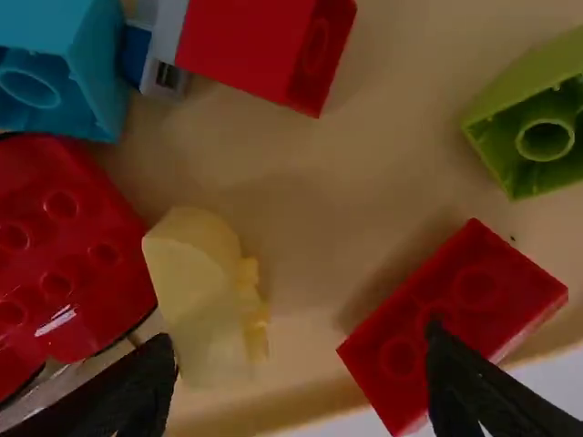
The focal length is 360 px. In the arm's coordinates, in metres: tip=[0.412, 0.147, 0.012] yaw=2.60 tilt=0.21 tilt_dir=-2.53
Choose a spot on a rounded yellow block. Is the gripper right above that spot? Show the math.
Rounded yellow block: pixel (198, 296)
Where the gripper would land: (292, 294)
Offset right in the picture ≈ -0.027 m
Offset up in the picture ≈ 0.015 m
Picture right, in the arm's axes = (cos(yaw), sin(yaw)) = (cos(2.60), sin(2.60)) = (-0.857, 0.516)
Picture up, in the arm's axes = (-sin(yaw), cos(yaw)) = (-0.516, -0.857)
Move = offset right * picture right + offset up * picture up = -0.027 * (-0.857, 0.516) + 0.015 * (-0.516, -0.857) = (0.015, -0.027) m
Target = tip + move = (0.412, 0.147) + (0.015, -0.027) = (0.427, 0.120) m
Distance to move = sqrt(0.015^2 + (-0.027)^2) = 0.031 m
Lined up (within 0.02 m)? 0.031 >= 0.02, so no
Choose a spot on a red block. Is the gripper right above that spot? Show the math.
Red block: pixel (460, 314)
Where the gripper would land: (292, 294)
Offset right in the picture ≈ 0.049 m
Offset up in the picture ≈ 0.004 m
Picture right, in the arm's axes = (cos(yaw), sin(yaw)) = (cos(2.60), sin(2.60)) = (-0.857, 0.516)
Picture up, in the arm's axes = (-sin(yaw), cos(yaw)) = (-0.516, -0.857)
Move = offset right * picture right + offset up * picture up = 0.049 * (-0.857, 0.516) + 0.004 * (-0.516, -0.857) = (-0.044, 0.022) m
Target = tip + move = (0.412, 0.147) + (-0.044, 0.022) = (0.368, 0.169) m
Distance to move = sqrt((-0.044)^2 + 0.022^2) = 0.049 m
Lined up (within 0.02 m)? 0.049 >= 0.02, so no
